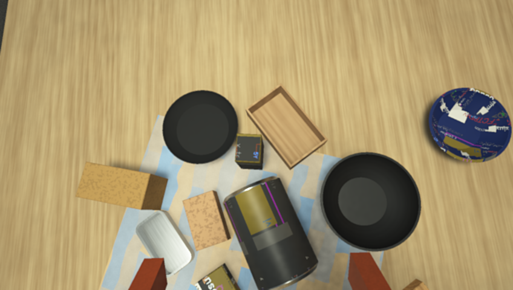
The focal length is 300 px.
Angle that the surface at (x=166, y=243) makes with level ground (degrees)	0 deg
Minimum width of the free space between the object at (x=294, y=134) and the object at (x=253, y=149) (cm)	0.8 centimetres
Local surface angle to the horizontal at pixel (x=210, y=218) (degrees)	0 deg
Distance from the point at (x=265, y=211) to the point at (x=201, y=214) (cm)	9.3 centimetres
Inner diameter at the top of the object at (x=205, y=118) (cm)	10.1 centimetres
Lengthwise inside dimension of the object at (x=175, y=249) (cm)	7.1 centimetres
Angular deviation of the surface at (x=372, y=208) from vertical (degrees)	90 deg
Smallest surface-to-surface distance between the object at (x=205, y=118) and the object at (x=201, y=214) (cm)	3.7 centimetres
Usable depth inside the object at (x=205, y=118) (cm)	1.4 centimetres
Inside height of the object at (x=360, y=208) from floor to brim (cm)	3.3 centimetres
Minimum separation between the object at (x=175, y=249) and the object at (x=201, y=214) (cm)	1.0 centimetres
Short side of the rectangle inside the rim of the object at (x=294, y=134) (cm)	5.4 centimetres
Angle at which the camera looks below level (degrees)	77 deg
